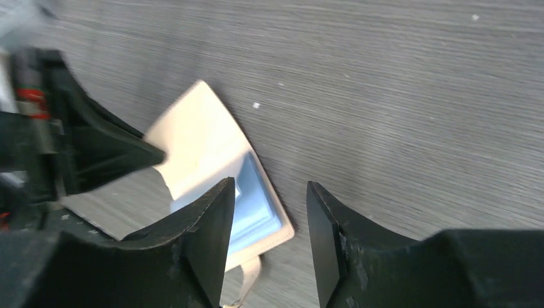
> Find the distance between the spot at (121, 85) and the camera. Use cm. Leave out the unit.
31.7
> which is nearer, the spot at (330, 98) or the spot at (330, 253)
spot at (330, 253)
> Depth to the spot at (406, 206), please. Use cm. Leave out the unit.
20.3
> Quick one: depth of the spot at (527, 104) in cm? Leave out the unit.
17.7
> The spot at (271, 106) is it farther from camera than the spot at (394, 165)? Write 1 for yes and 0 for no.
1
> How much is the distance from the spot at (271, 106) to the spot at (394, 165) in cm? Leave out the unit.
11.2
